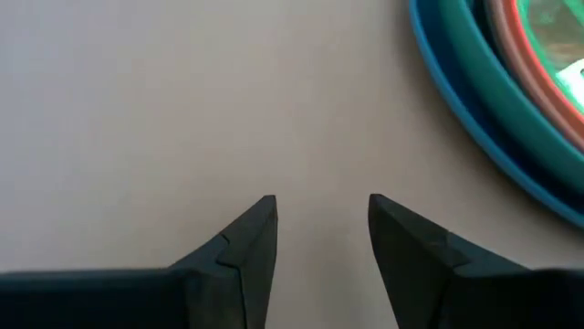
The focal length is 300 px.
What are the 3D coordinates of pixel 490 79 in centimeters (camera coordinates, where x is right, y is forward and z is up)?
(9.4, 13.8, 4.1)

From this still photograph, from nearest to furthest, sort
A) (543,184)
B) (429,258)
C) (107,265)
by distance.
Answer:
(429,258)
(107,265)
(543,184)

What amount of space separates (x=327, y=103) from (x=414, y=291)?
0.104m

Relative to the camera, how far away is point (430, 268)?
0.066 meters

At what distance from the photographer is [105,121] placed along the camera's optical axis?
0.131 m

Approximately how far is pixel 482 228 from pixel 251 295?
0.435ft

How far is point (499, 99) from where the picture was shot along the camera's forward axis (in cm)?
13.8

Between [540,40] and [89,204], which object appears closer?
[89,204]

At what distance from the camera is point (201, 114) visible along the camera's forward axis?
0.140 m

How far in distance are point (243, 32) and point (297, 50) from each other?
3.1 cm

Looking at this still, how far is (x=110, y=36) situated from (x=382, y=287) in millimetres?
175

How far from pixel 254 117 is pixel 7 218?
10.6 centimetres

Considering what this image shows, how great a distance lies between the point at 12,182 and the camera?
11.7 cm

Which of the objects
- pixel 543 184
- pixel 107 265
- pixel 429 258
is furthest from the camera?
pixel 543 184

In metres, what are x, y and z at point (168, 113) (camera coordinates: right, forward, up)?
(-0.058, 0.137, 0.024)

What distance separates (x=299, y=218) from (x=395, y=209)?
0.173 feet

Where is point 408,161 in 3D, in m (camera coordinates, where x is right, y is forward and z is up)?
(0.060, 0.153, 0.002)

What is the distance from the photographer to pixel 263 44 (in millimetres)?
158

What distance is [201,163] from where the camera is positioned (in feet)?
0.436

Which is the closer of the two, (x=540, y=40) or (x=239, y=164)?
(x=239, y=164)

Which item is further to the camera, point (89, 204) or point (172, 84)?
point (172, 84)

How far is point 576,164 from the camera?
12.8 cm

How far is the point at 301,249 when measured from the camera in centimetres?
12.9
